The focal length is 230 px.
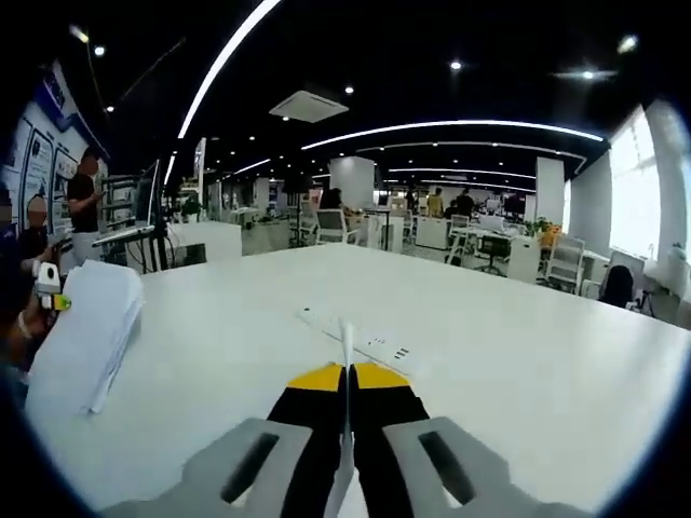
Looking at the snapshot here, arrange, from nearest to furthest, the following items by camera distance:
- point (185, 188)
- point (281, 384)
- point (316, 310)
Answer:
point (281, 384)
point (316, 310)
point (185, 188)

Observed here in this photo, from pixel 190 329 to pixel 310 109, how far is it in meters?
3.60

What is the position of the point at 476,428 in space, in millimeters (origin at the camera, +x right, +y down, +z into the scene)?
(130, 167, 153)

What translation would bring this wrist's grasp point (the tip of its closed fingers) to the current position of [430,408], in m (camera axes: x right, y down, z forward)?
(0.077, 0.100, 0.065)

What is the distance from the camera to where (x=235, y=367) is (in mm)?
244

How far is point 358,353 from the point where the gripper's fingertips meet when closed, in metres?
0.18

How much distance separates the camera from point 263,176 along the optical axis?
4.76 m

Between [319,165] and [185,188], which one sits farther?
[319,165]

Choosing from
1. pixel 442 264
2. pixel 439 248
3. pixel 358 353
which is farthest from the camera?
pixel 439 248

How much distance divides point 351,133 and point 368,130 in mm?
429

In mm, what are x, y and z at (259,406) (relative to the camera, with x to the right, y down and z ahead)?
(-90, 150, 189)

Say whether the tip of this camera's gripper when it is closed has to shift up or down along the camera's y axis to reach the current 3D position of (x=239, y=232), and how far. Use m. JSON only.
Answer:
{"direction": "up", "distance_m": 0.346}

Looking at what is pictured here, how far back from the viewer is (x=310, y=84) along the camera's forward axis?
238.6 centimetres

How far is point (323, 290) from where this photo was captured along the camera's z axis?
0.52 meters

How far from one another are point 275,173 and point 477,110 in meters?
4.38

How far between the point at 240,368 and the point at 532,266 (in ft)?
9.57

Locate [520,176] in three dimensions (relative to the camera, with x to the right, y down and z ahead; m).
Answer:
(4.357, -2.150, 4.137)

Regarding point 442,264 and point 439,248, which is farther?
point 439,248

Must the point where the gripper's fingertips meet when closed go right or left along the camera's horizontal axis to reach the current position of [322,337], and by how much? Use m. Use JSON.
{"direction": "left", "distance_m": 0.049}

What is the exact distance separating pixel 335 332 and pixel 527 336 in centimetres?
35.2

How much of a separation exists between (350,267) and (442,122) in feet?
12.58

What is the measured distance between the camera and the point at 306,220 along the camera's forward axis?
154.43 inches

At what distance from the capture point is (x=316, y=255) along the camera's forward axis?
0.88m

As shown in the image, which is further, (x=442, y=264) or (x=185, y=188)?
(x=185, y=188)

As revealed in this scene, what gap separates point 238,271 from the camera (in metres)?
0.63

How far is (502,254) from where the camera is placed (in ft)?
9.48

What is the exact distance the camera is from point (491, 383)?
8.35 inches
